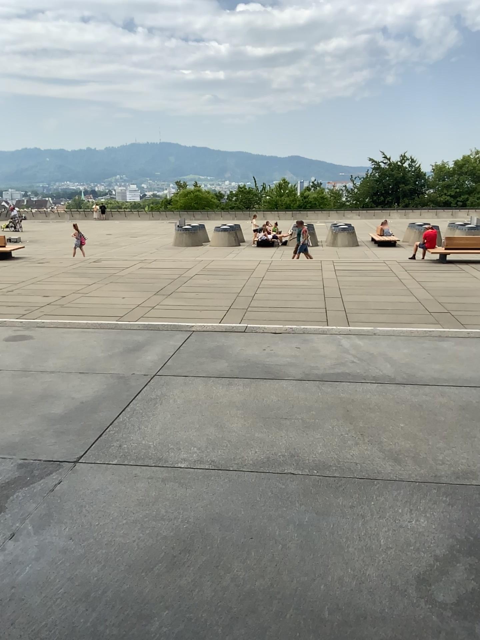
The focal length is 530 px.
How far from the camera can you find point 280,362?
4.38 m

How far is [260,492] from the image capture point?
244 centimetres

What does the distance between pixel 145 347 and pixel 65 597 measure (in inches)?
121

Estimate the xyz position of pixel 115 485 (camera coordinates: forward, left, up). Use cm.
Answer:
(252, 59, -79)

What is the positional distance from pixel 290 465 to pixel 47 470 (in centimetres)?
121

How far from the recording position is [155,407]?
3.44 meters

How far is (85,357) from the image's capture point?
4.45m

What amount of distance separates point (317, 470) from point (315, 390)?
3.72 feet

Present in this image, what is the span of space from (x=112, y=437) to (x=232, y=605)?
1.44 m

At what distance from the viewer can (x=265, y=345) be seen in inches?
193

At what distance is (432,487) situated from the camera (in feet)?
8.14

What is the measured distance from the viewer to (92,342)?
489 centimetres

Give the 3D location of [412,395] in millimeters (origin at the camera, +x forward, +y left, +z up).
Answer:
(3646, -1173, -526)

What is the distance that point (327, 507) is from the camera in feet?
7.63

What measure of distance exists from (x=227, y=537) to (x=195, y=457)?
701 millimetres

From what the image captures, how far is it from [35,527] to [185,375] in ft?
6.43

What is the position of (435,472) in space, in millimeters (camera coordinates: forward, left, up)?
(2617, -952, -758)

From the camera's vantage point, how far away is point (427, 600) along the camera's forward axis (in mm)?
1788
